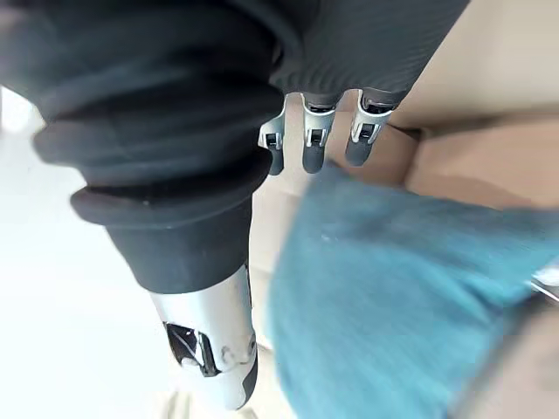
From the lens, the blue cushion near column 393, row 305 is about 267 millimetres away.
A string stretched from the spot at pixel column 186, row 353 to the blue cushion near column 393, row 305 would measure 236 millimetres.
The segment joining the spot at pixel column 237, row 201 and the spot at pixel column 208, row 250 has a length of 18 millimetres.
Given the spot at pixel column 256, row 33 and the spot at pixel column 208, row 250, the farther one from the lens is the spot at pixel column 208, row 250.
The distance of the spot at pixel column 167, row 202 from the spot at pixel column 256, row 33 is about 40 millimetres.
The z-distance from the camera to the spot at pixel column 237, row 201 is 69 millimetres.
